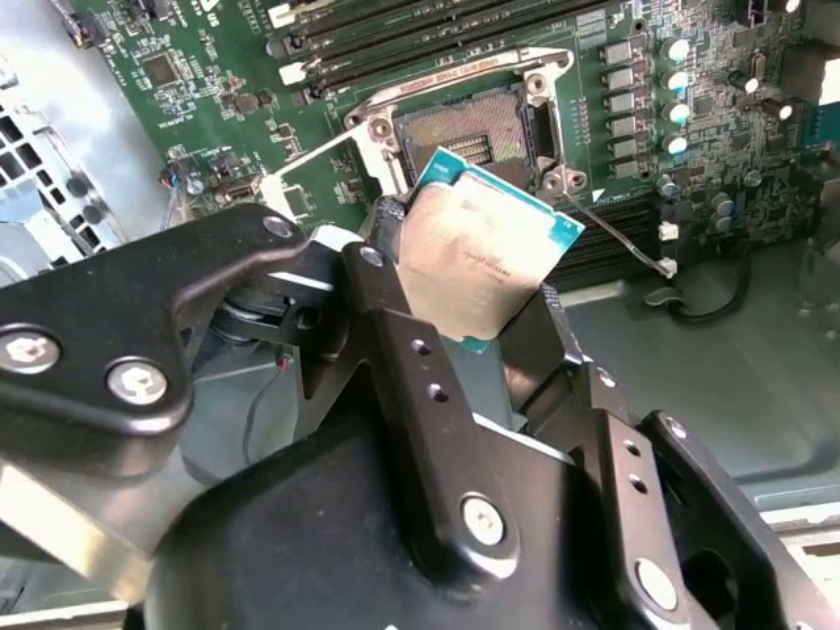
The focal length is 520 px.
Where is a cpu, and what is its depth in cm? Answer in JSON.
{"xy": [488, 256], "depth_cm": 14.4}
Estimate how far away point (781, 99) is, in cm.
22.5
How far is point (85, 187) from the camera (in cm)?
27.5
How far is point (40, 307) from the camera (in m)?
0.062
